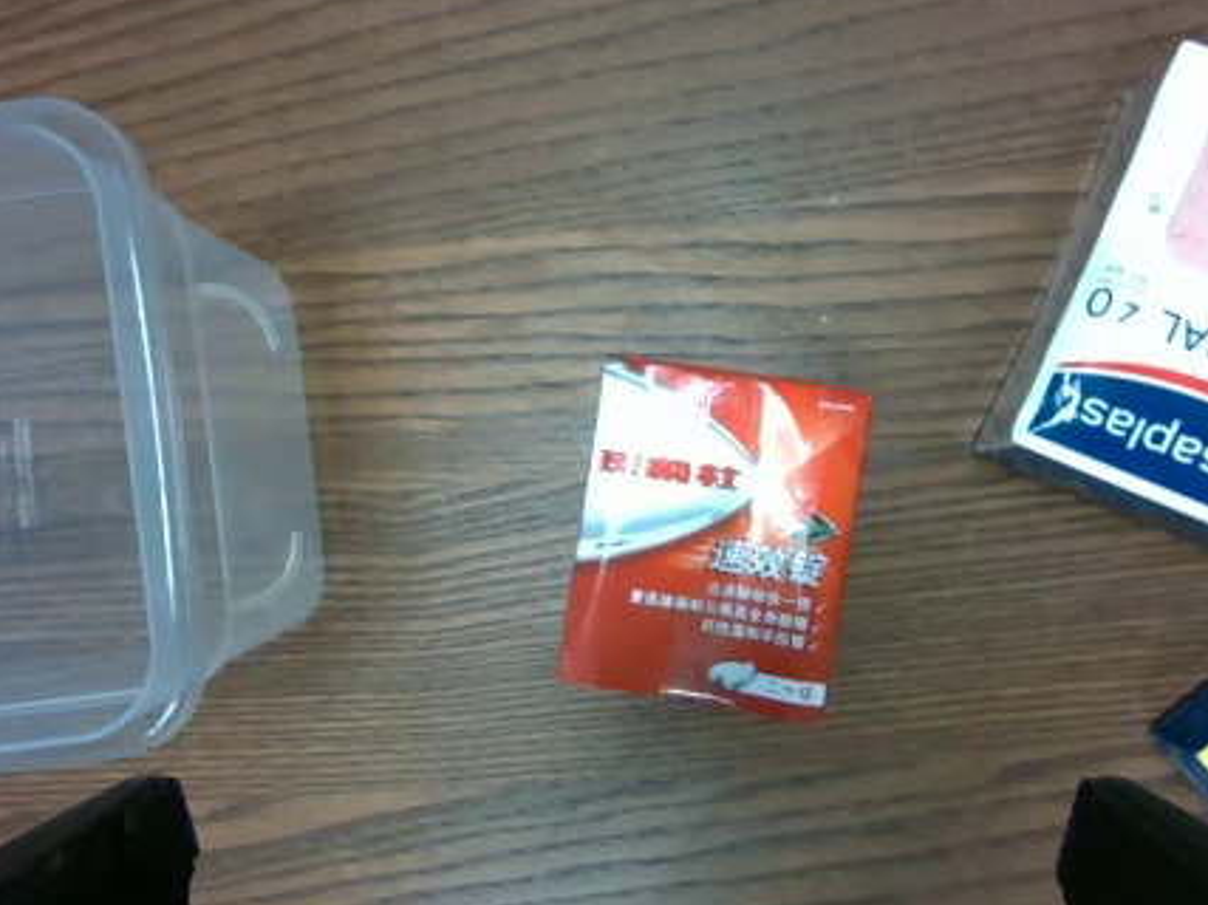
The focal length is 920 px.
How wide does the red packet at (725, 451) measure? Around 6.8 cm, I'd say.
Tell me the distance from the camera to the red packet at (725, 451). The red packet at (725, 451) sits about 23.7 cm away.
